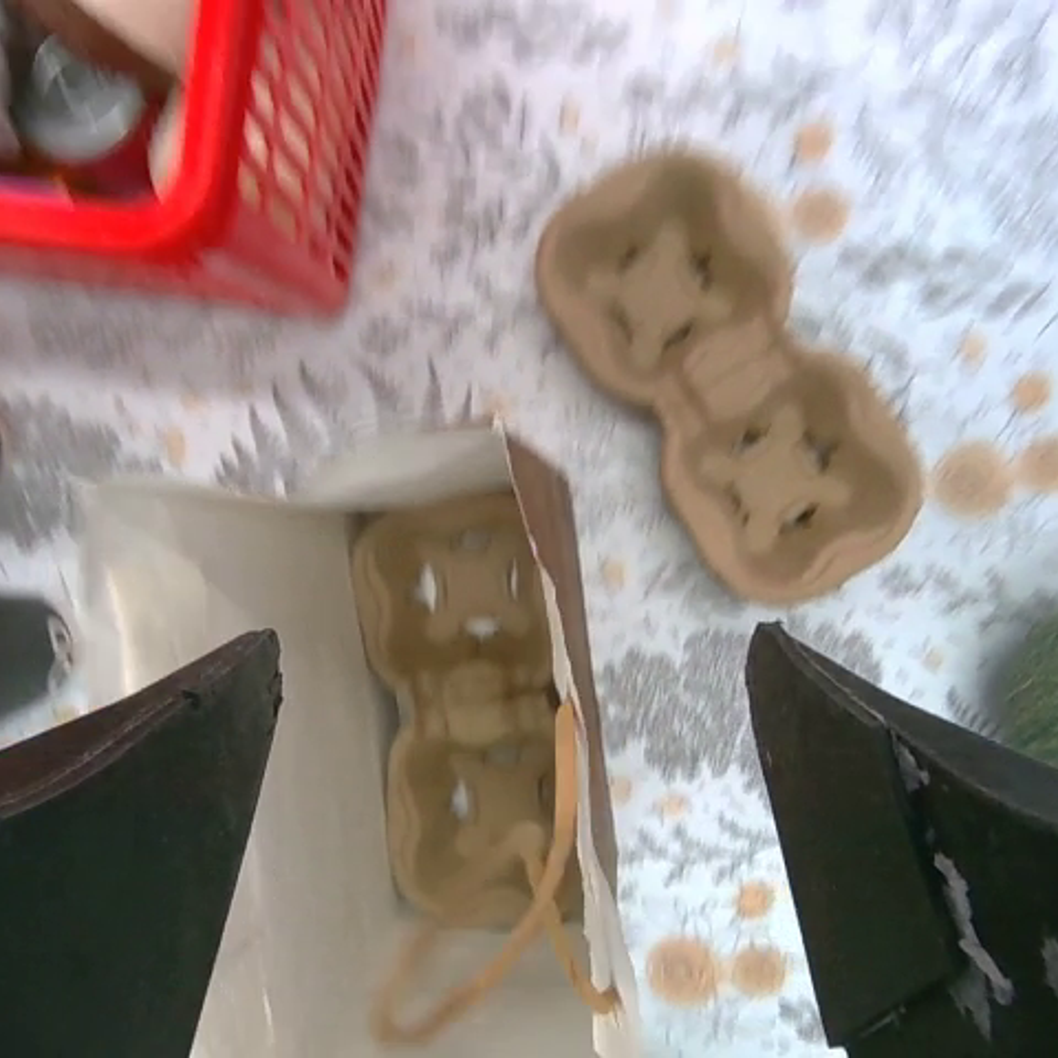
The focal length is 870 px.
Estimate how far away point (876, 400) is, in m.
0.386
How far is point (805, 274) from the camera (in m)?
0.454
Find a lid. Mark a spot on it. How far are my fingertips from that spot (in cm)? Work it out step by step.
Where the fingertips would meet: at (512, 650), depth ≈ 14.9 cm
Lid: at (76, 109), depth ≈ 37.8 cm
Ahead = object depth − fingertip depth = 37.8 − 14.9 = 22.9 cm
Right of the fingertips ≈ -19.5 cm
Down from the fingertips ≈ -20.9 cm
Straight-line distance = √(ahead² + right² + down²) = √(22.9² + (-19.5)² + (-20.9)²) = 36.6 cm
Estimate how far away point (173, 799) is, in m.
0.104
